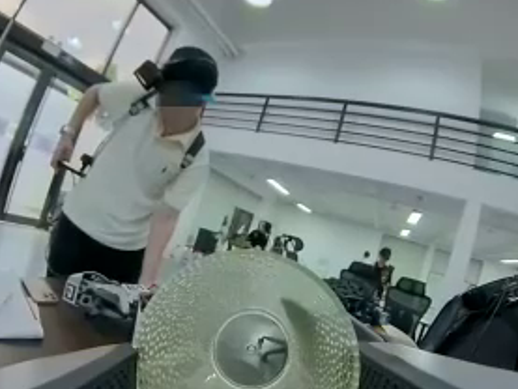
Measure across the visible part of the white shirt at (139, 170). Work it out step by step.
Physical span ≈ 39.7 cm
Edge pixels: (95, 157), (201, 188)
Span in the image = √((201 − 95)² + (188 − 157)²) = 110 px
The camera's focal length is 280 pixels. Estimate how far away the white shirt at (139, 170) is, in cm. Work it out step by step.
Depth = focal length × physical span ÷ span in the image = 280 × 39.7 ÷ 110 = 101.1 cm
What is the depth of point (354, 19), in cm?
417.9
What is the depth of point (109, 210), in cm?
92.6
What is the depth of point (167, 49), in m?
4.722
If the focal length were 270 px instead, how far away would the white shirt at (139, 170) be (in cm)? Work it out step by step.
Depth = focal length × physical span ÷ span in the image = 270 × 39.7 ÷ 110 = 97.4 cm
